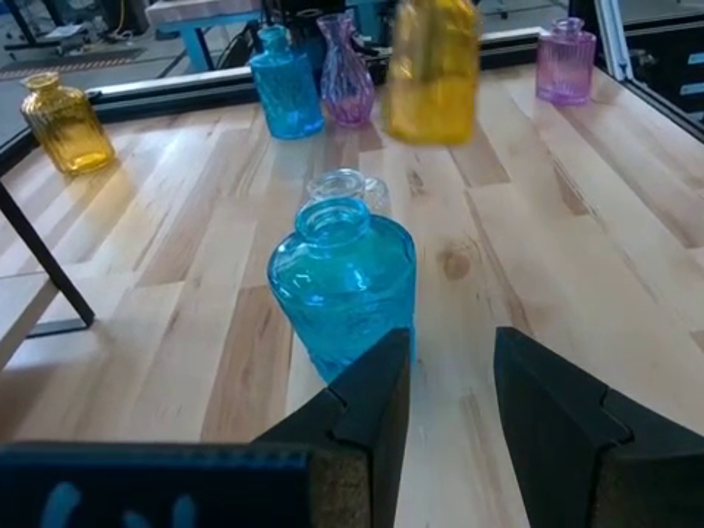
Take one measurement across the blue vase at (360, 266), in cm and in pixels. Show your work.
Real size ≈ 6.8 cm
Opposite edges: (287, 314), (410, 234)
Size in the image = √((410 − 287)² + (314 − 234)²) = 147 px
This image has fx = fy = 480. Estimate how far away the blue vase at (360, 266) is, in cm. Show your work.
Distance from the camera = focal length × real size / size in the image = 480 × 6.8 / 147 = 22.2 cm
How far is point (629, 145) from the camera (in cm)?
44.4
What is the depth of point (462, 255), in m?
0.342
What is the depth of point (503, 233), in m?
0.358
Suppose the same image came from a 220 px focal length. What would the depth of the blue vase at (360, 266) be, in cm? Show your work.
Distance from the camera = focal length × real size / size in the image = 220 × 6.8 / 147 = 10.2 cm
